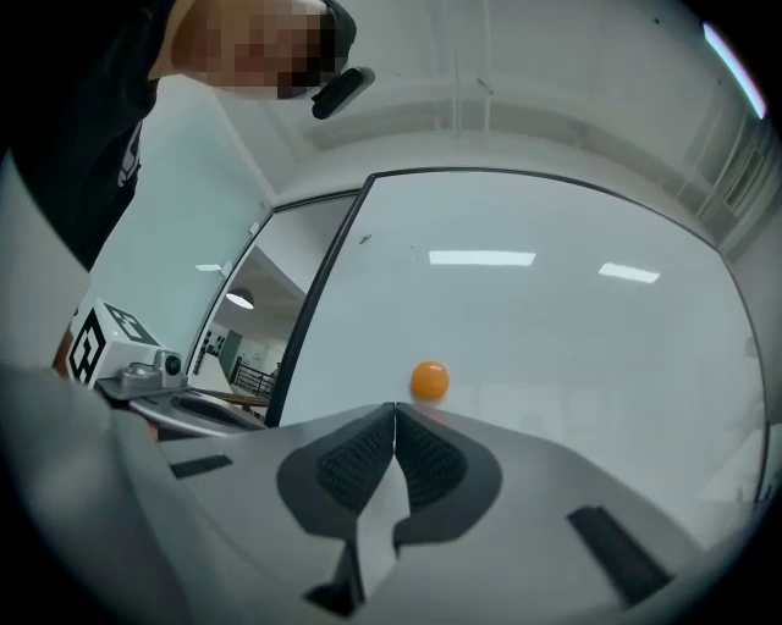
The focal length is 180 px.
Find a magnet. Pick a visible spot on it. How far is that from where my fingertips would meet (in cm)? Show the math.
Where the fingertips would meet: pixel (383, 399), depth: about 10.7 cm
Magnet: pixel (429, 381), depth: about 13.9 cm
Ahead = object depth - fingertip depth = 13.9 - 10.7 = 3.2 cm
Right of the fingertips: about 3.4 cm
Down from the fingertips: about 0.1 cm
Straight-line distance = sqrt(ahead^2 + right^2 + down^2) = sqrt(3.2^2 + 3.4^2 + 0.1^2) = 4.7 cm
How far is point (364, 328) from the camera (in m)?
0.179
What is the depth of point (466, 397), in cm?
13.5
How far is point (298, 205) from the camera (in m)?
1.111
